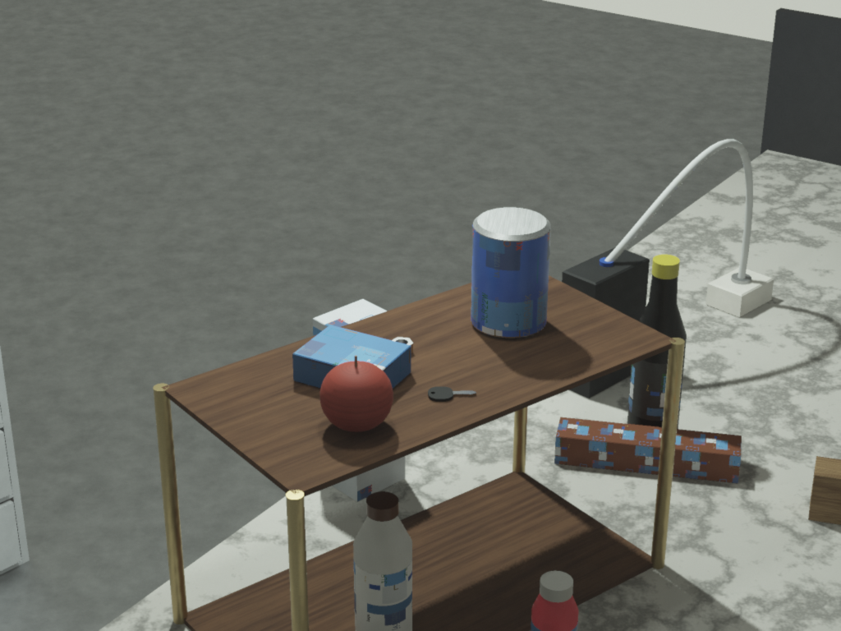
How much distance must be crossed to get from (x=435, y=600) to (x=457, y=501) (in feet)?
0.582

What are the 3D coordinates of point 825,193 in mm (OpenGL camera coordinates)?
(659, 198, -2505)

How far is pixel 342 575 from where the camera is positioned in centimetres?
157.3

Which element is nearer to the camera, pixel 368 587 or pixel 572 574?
pixel 368 587

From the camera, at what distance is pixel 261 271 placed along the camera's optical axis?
13.437 ft

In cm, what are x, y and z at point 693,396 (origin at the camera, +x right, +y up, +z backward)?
(33.9, -10.0, -191.4)

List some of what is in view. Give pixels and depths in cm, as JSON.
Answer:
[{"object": "box", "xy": [644, 449], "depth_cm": 174.2}, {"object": "can", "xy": [510, 273], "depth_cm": 144.7}]

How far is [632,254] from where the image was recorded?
6.263 ft

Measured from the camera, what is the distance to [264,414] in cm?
135.6

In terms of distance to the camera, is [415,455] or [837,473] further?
[415,455]

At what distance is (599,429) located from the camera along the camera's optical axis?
1.771 m

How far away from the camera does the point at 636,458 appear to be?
1749 millimetres

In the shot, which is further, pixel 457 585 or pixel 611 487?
pixel 611 487

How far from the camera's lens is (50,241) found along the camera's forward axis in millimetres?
4263

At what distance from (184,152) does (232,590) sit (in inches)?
136.25

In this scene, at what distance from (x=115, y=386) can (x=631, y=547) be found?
2134 millimetres

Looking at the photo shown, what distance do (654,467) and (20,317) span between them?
246.0 cm

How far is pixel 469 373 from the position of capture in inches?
56.04
